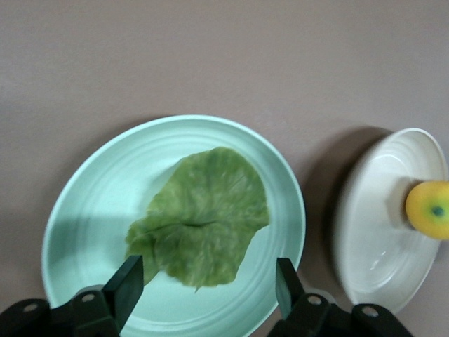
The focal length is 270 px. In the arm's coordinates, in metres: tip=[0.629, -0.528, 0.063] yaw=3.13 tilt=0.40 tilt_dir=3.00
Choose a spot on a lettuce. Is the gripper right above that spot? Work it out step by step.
Lettuce: at (198, 227)
Going straight down, the gripper lands at: (188, 243)
Error right in the image ≈ 0.010 m
Error up in the image ≈ 0.011 m
Image right, in the arm's axes = (cos(yaw), sin(yaw)) = (cos(3.13), sin(3.13)) = (-1.000, 0.012)
Image up, in the arm's axes = (-sin(yaw), cos(yaw)) = (-0.012, -1.000)
Move = error right * image right + error up * image up = 0.010 * (-1.000, 0.012) + 0.011 * (-0.012, -1.000) = (-0.010, -0.011) m
Goal = tip + move = (0.629, -0.528) + (-0.010, -0.011) = (0.619, -0.539) m
Length of the move = sqrt((-0.010)^2 + (-0.011)^2) = 0.015 m
Lined up (within 0.02 m)? 0.015 < 0.02, so yes
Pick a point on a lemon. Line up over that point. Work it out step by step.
Lemon: at (428, 199)
Going straight down, the gripper lands at: (188, 243)
Error right in the image ≈ 0.260 m
Error up in the image ≈ 0.009 m
Image right, in the arm's axes = (cos(yaw), sin(yaw)) = (cos(3.13), sin(3.13)) = (-1.000, 0.012)
Image up, in the arm's axes = (-sin(yaw), cos(yaw)) = (-0.012, -1.000)
Move = error right * image right + error up * image up = 0.260 * (-1.000, 0.012) + 0.009 * (-0.012, -1.000) = (-0.260, -0.006) m
Goal = tip + move = (0.629, -0.528) + (-0.260, -0.006) = (0.369, -0.534) m
Length of the move = sqrt((-0.260)^2 + (-0.006)^2) = 0.260 m
Lined up already (within 0.02 m)? 0.260 >= 0.02, so no
